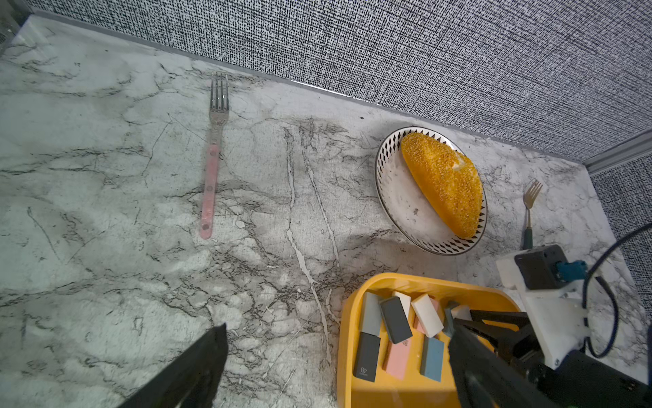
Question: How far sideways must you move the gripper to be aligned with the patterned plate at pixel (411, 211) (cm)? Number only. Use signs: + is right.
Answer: 12.1

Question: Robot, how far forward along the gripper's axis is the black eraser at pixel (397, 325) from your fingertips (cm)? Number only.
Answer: 11.7

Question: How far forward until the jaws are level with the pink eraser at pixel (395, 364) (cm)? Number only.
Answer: 10.0

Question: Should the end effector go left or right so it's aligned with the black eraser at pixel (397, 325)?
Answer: right

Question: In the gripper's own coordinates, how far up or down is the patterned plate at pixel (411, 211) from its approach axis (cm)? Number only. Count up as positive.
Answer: -7.7

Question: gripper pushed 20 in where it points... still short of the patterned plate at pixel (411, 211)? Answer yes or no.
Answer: No

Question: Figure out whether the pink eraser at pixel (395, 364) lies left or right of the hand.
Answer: right

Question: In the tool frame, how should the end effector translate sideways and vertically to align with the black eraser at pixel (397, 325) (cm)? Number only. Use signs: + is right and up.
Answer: 7.5, -14.6

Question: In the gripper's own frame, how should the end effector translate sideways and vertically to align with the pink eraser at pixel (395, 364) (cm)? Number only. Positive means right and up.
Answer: 7.3, -18.8

